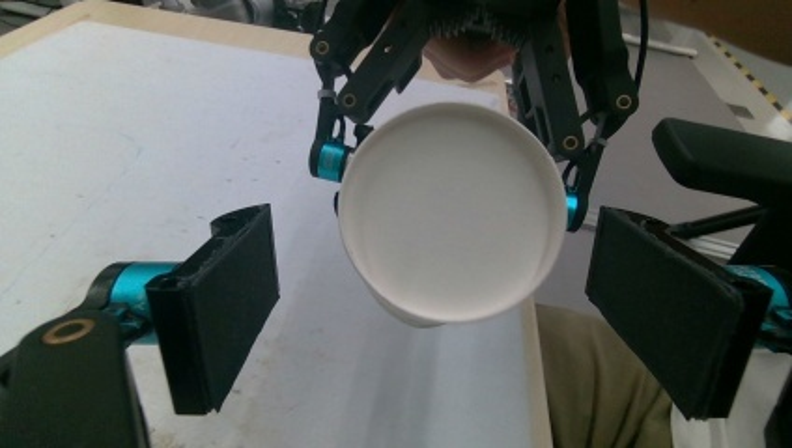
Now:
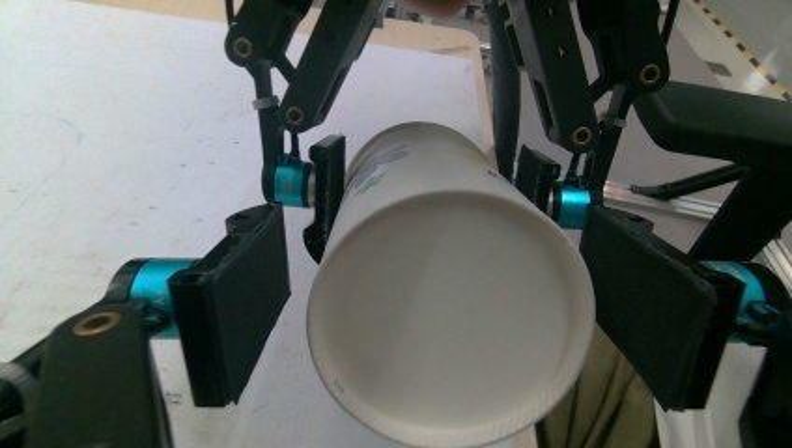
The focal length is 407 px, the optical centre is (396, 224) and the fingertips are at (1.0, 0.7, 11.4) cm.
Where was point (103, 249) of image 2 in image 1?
[157, 252]
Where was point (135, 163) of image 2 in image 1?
[186, 176]
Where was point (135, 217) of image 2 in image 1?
[185, 225]
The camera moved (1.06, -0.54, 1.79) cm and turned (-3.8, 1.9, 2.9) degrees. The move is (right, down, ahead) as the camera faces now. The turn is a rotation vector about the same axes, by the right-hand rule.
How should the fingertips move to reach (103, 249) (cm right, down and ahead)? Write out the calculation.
Same point in image 1: (157, 252)
Lens distortion: small
Without the rotation = (157, 252) rotated by (3.8, -1.9, -2.9) degrees = (140, 238)
Disparity in x = 140 - 103 = 37 px
Pixels from centre = 140 - 396 = -256 px
Depth = (focal length · move right - pixels from centre · move ahead) / disparity = (407 · 1.06 - (-256) · 1.79) / 37 = (431.42 - (-458.24)) / 37 = 889.66 / 37 = 24.0 cm
Right of the camera ≈ -17.5 cm
Down from the camera ≈ 1.5 cm
From the fingertips = (right, down, depth) - fingertips = (-17.5, 1.5, 24.0) - (1.0, 0.7, 11.4) = (-18.5, 0.8, 12.6) cm
If I closed now, would that point be between the fingertips? no
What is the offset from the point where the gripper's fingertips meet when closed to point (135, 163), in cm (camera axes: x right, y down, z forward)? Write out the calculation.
Same point in image 1: (186, 176)
Lens distortion: small
Without the rotation = (186, 176) rotated by (3.8, -1.9, -2.9) degrees = (164, 159)
Disparity in x = 164 - 135 = 29 px
Pixels from centre = 164 - 396 = -232 px
Depth = (focal length · move right - pixels from centre · move ahead) / disparity = (407 · 1.06 - (-232) · 1.79) / 29 = (431.42 - (-415.28)) / 29 = 846.7 / 29 = 29.2 cm
Right of the camera ≈ -18.9 cm
Down from the camera ≈ -4.4 cm
From the fingertips = (right, down, depth) - fingertips = (-18.9, -4.4, 29.2) - (1.0, 0.7, 11.4) = (-19.9, -5.1, 17.8) cm
If I closed now, would that point be between the fingertips? no
